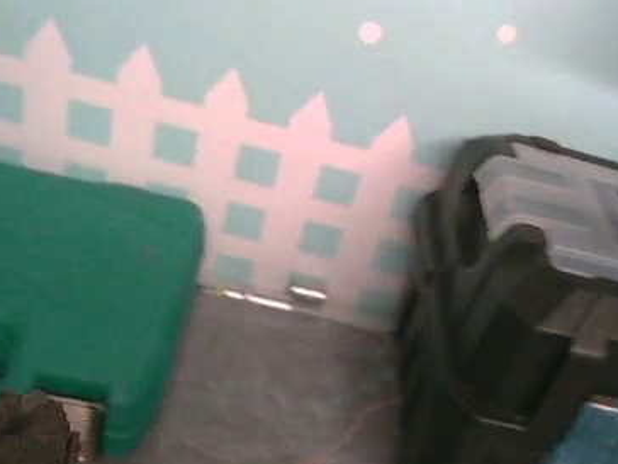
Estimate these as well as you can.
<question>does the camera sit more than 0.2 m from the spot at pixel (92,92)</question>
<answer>Yes.</answer>
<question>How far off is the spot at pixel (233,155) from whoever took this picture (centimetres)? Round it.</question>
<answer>Approx. 49 cm.</answer>
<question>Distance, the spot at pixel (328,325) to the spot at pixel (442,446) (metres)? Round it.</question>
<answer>Approx. 0.17 m.</answer>
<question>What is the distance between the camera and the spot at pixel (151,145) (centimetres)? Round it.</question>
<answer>Approx. 49 cm.</answer>
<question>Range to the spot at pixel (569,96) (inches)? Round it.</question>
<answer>Approx. 17 in.</answer>
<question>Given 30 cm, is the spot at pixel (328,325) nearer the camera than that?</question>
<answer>No.</answer>
